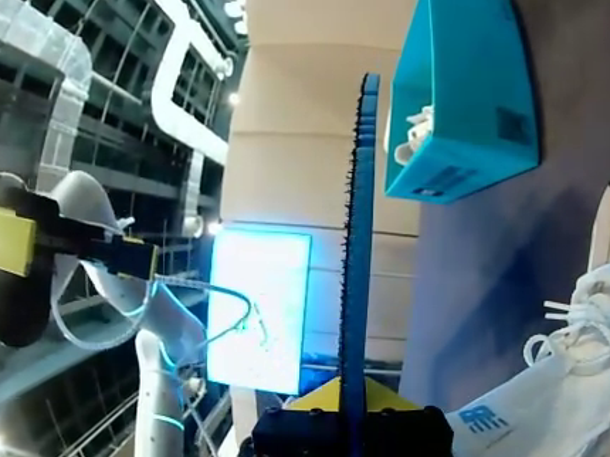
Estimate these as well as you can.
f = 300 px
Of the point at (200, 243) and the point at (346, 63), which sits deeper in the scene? the point at (200, 243)
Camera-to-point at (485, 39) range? roughly 0.28 m
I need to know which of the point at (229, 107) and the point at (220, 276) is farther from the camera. the point at (229, 107)
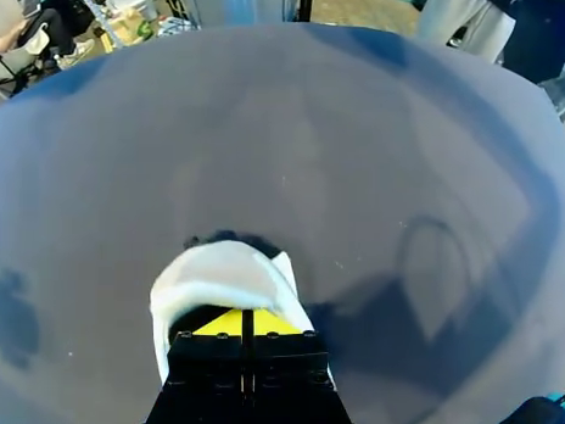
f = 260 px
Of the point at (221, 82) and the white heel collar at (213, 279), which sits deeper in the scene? the point at (221, 82)
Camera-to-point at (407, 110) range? roughly 0.26 m
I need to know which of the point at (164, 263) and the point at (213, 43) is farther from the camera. the point at (213, 43)
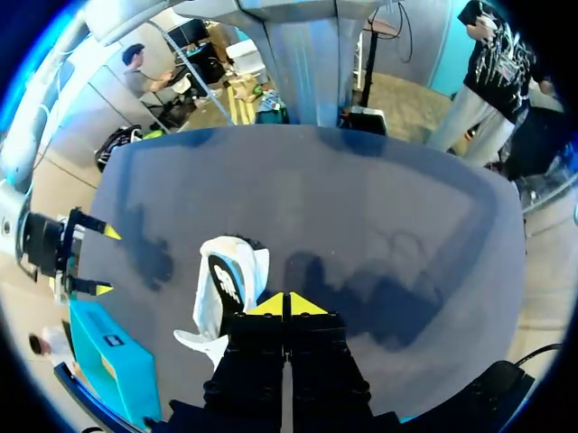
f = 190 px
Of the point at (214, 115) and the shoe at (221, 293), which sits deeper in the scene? the point at (214, 115)
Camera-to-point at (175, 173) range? roughly 0.44 m
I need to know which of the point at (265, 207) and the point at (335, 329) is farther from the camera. the point at (265, 207)
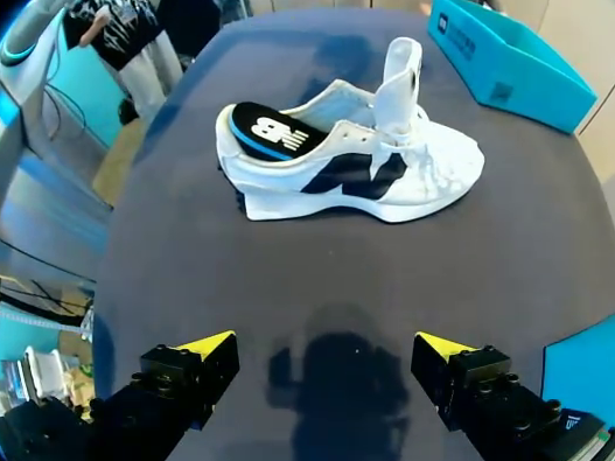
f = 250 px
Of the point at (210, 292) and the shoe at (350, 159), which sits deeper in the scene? the point at (210, 292)
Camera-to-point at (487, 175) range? roughly 0.26 m
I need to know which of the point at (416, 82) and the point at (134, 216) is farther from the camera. the point at (134, 216)
